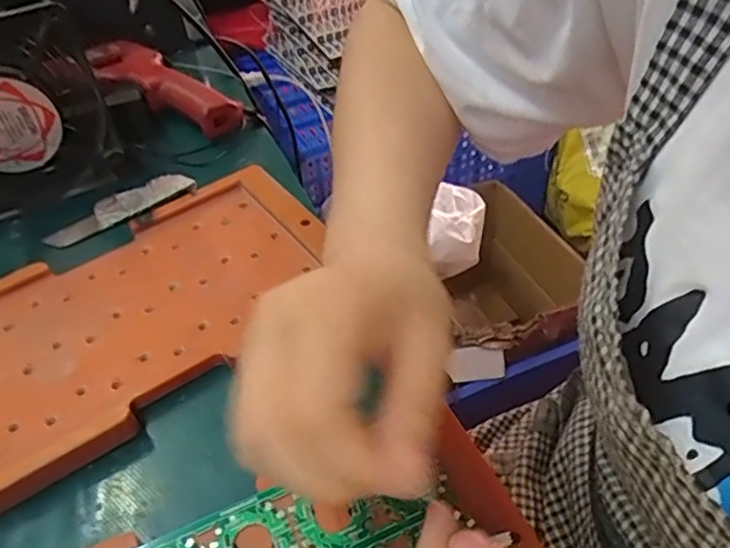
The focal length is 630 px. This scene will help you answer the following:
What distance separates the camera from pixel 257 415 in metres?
0.175

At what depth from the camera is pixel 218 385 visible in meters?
0.330

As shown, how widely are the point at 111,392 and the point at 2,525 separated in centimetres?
7.5

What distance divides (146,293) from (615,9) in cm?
27.1

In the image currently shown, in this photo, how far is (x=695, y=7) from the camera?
0.708ft

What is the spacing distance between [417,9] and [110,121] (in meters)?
0.240

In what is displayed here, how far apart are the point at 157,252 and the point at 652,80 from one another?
0.281m

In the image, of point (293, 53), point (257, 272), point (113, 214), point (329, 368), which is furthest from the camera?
point (293, 53)

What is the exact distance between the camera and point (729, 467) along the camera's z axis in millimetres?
193

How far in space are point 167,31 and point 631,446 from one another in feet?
1.771

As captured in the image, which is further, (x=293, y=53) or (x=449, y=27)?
(x=293, y=53)

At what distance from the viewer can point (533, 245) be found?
1.236 meters

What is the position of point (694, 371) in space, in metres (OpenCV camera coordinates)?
(0.107, 0.032, 0.202)

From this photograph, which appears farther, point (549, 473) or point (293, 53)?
point (293, 53)

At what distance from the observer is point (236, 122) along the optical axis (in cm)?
49.5

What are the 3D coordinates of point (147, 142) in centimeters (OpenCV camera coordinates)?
(-15.7, -9.3, 47.3)

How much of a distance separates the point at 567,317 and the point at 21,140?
0.721 metres

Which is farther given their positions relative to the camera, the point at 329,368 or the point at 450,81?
the point at 450,81

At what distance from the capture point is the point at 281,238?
0.389 m

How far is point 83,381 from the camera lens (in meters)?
0.321

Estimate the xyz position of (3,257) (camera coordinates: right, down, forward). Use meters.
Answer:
(-0.236, -0.010, 0.420)

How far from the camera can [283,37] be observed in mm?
1219

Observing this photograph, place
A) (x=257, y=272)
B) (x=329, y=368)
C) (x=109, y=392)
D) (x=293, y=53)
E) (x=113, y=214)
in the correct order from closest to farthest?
(x=329, y=368) < (x=109, y=392) < (x=257, y=272) < (x=113, y=214) < (x=293, y=53)
